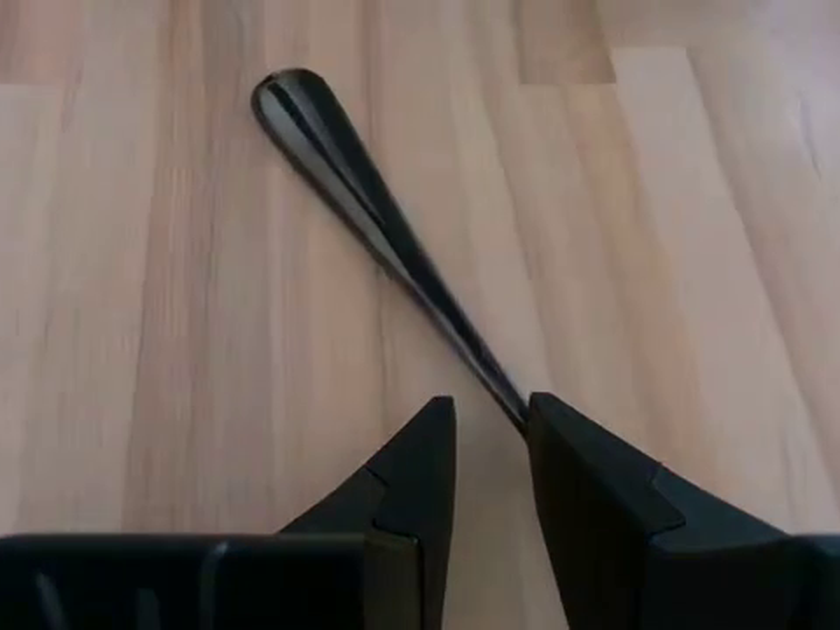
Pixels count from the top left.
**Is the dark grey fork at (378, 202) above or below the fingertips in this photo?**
above

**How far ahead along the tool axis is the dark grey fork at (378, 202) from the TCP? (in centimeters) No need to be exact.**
3 cm

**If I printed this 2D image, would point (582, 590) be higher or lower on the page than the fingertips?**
lower

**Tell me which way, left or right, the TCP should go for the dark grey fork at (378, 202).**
left

